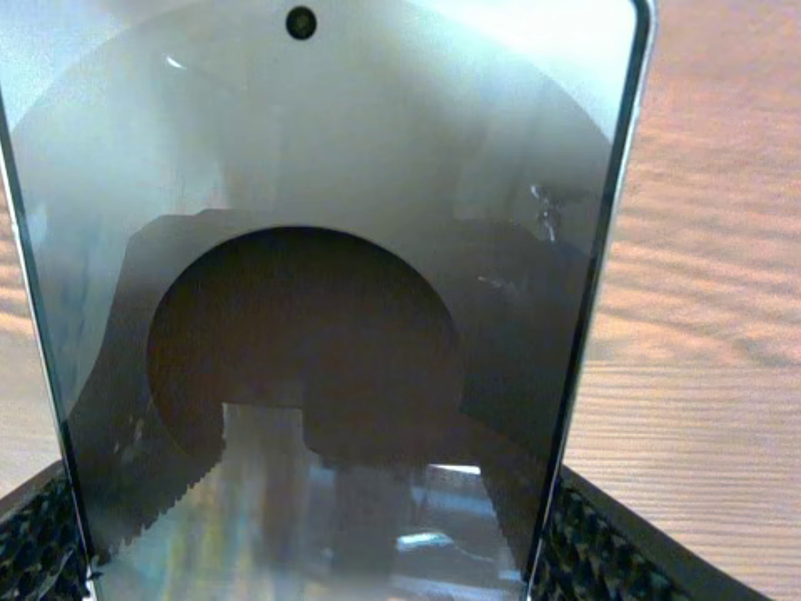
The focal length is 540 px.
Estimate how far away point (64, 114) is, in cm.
6.9
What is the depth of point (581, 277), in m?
0.074
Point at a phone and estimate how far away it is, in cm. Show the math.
Location: (311, 174)
Endpoints: (30, 299), (594, 299)
Size in the image = 594 - 30 = 564 px
True size: about 8.0 cm
Distance = focal length * true size / size in the image = 540 * 8.0 / 564 = 7.7 cm
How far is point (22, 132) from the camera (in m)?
0.070
